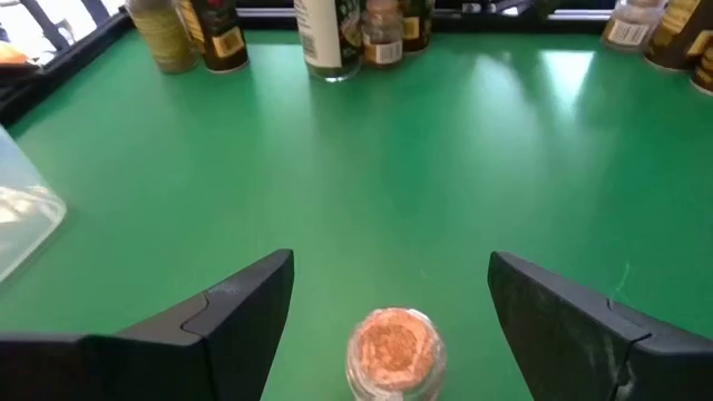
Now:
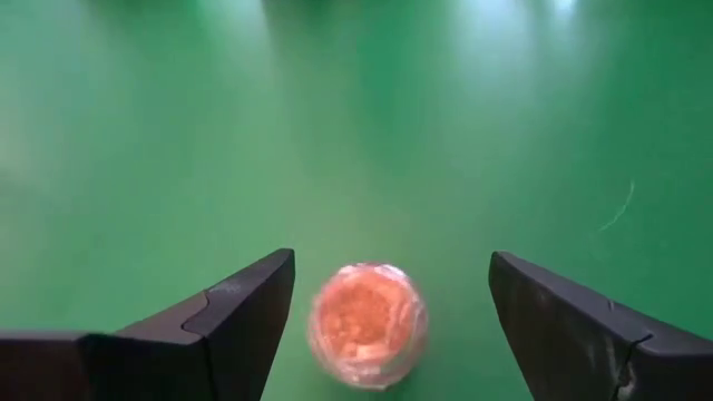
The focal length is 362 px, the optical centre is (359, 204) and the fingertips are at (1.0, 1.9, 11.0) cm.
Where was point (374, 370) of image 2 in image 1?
[402, 393]
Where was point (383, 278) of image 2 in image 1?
[411, 317]
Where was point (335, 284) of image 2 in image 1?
[371, 320]
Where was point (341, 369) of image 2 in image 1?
[373, 390]
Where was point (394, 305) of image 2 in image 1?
[420, 340]
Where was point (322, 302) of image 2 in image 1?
[360, 334]
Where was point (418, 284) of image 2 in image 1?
[438, 328]
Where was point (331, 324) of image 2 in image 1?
[367, 352]
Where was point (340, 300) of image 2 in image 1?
[375, 333]
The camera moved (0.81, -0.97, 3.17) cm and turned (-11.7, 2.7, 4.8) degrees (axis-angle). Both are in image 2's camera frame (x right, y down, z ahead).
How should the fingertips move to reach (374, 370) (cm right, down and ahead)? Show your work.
Match in image 1: (402, 393)
Lens distortion: small
Without the rotation = (402, 393) rotated by (11.7, -2.7, -4.8) degrees = (394, 303)
Parallax in y = 303 - 370 = -67 px
Pixels from centre = 303 - 204 = 99 px
Depth = (focal length * move down - pixels from centre * move ahead) / parallax = (362 * (-0.97) - 99 * 3.17) / (-67) = (-351.14 - 313.83) / (-67) = -664.97 / (-67) = 9.9 cm
Right of the camera = (x - centre x) * depth / focal length = (374 - 359) * 9.9 / 362 = 0.4 cm
Down from the camera = (y - centre y) * depth / focal length = (370 - 204) * 9.9 / 362 = 4.5 cm
From the fingertips = (right, down, depth) - fingertips = (0.4, 4.5, 9.9) - (1.0, 1.9, 11.0) = (-0.6, 2.6, -1.1) cm
Is that point where the fingertips would close? no
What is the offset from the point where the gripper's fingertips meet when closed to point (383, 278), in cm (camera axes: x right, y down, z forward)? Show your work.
Match in image 1: (411, 317)
Lens distortion: small
Without the rotation = (411, 317) rotated by (11.7, -2.7, -4.8) degrees = (398, 236)
Parallax in y = 236 - 278 = -42 px
Pixels from centre = 236 - 204 = 32 px
Depth = (focal length * move down - pixels from centre * move ahead) / parallax = (362 * (-0.97) - 32 * 3.17) / (-42) = (-351.14 - 101.44) / (-42) = -452.58 / (-42) = 10.8 cm
Right of the camera = (x - centre x) * depth / focal length = (383 - 359) * 10.8 / 362 = 0.7 cm
Down from the camera = (y - centre y) * depth / focal length = (278 - 204) * 10.8 / 362 = 2.2 cm
From the fingertips = (right, down, depth) - fingertips = (0.7, 2.2, 10.8) - (1.0, 1.9, 11.0) = (-0.3, 0.3, -0.2) cm
Is that point where the fingertips would close? yes
